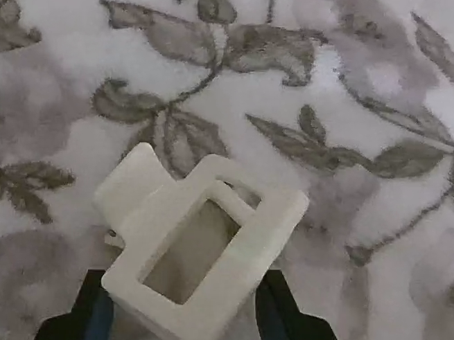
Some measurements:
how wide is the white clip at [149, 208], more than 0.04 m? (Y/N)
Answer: Y
